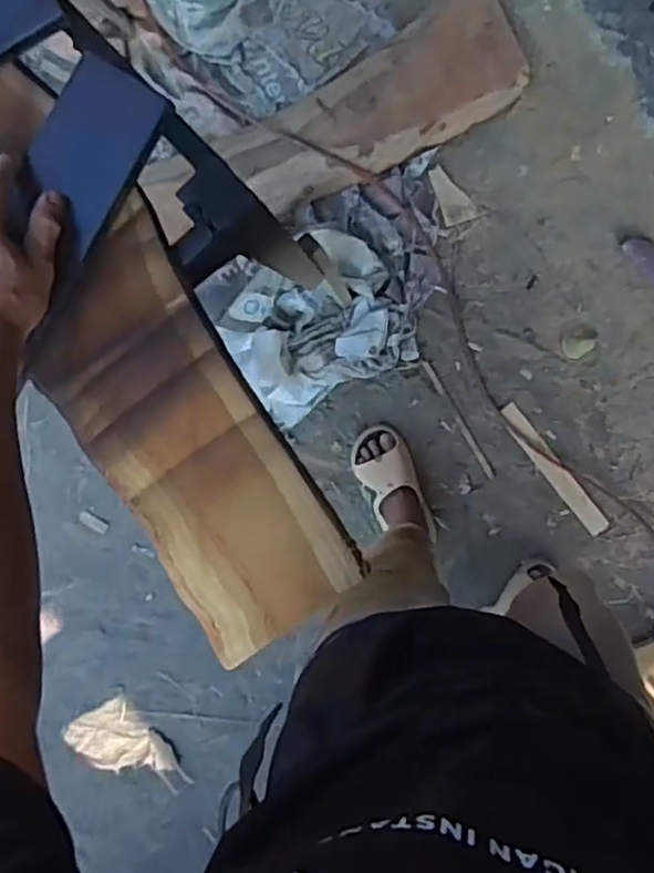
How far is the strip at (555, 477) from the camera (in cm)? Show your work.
Endpoints: (503, 407), (604, 532)
True span: about 33.6 cm
Span in the image = sqrt((604 - 503)^2 + (532 - 407)^2) = 161 px
Focal length: about 700 px
Distance = focal length * true span / span in the image = 700 * 33.6 / 161 = 146.1 cm
